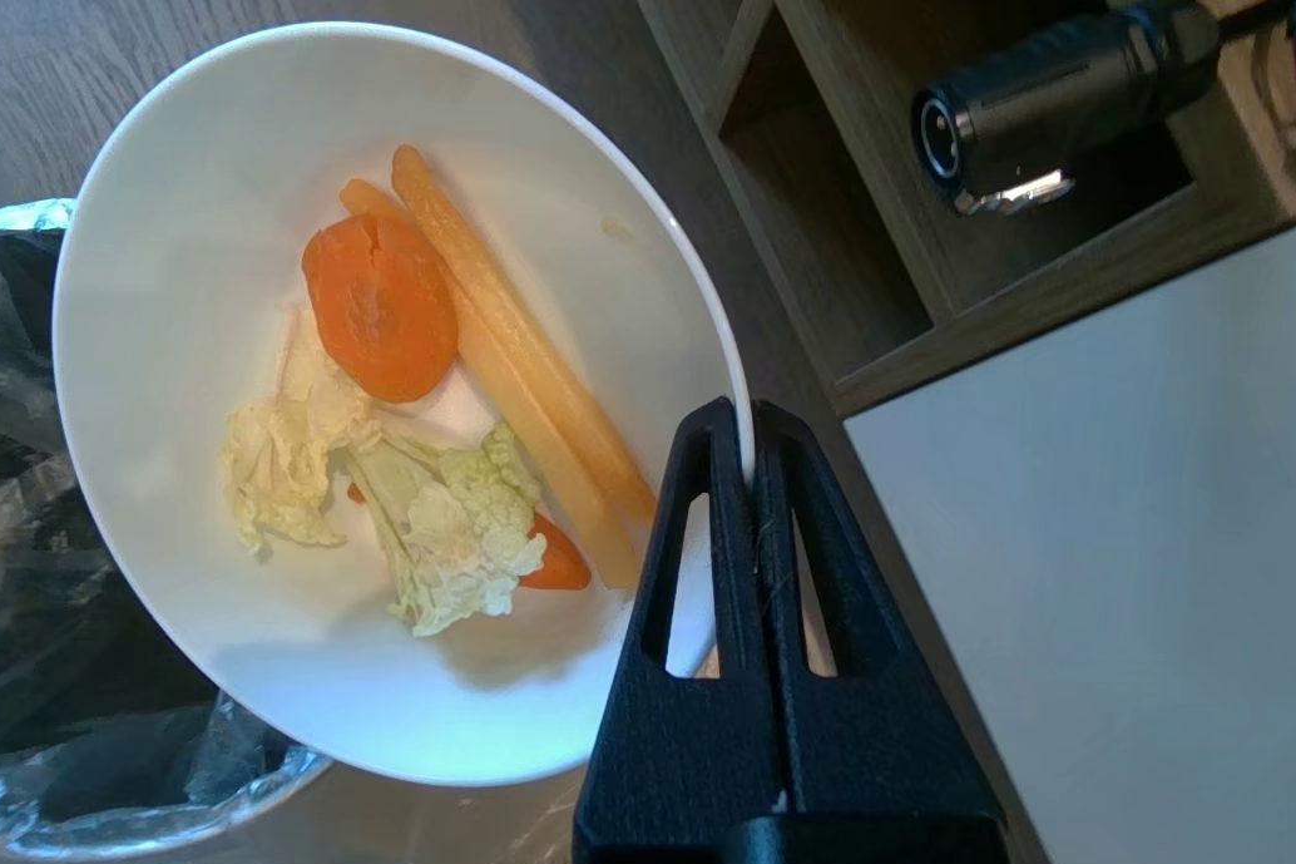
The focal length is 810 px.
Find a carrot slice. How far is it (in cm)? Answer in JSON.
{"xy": [371, 265], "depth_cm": 15.3}
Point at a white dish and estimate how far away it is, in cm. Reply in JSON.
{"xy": [466, 706], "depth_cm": 15.4}
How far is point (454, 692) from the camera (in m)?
0.157
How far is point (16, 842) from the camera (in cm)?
22.2
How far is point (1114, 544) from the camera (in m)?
0.298
